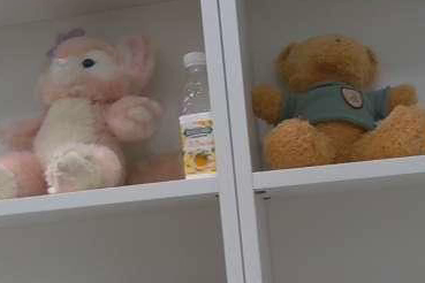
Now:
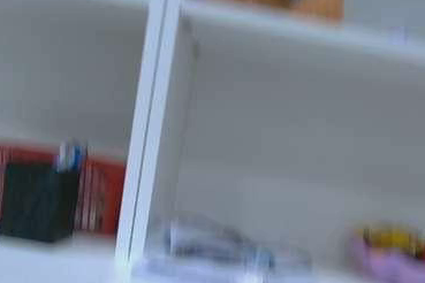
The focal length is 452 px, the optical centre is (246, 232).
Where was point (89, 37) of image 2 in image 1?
[150, 215]
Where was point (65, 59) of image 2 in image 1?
[131, 243]
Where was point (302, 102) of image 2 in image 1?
[396, 219]
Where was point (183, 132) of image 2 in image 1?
out of view
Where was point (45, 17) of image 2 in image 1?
[105, 214]
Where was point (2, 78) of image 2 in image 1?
[74, 280]
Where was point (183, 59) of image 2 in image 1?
[262, 226]
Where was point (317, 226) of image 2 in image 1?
out of view
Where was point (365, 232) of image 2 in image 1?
out of view
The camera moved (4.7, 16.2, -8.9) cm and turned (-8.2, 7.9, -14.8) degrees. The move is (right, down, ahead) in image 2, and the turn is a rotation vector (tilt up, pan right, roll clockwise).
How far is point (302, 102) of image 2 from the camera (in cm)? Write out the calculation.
Same point in image 1: (396, 219)
Lens distortion: small
Without the rotation = (396, 219) rotated by (8.2, -7.9, 14.8) degrees = (338, 186)
Disparity in y = 186 - 102 = 84 px
Pixels from centre = 186 - 232 = -46 px
Depth = (focal length × move down - pixels from centre × move ahead) / disparity = (452 × 16.2 - (-46) × (-8.9)) / 84 = (7322.4 - 409.4) / 84 = 6913 / 84 = 82.3 cm
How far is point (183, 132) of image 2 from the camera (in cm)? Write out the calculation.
Same point in image 1: out of view, so can't triangulate
Depth ≈ 80.7 cm
